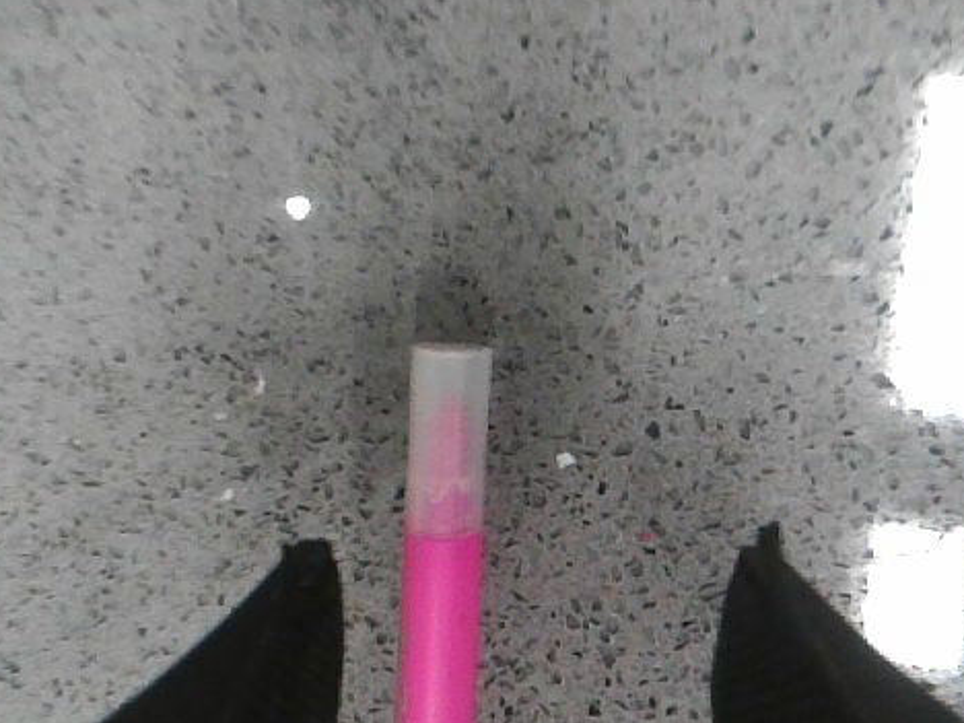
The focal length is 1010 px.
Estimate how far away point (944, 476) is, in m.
0.185
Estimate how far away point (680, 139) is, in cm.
18.9
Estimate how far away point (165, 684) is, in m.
0.082
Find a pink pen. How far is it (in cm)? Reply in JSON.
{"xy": [448, 373], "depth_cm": 19.0}
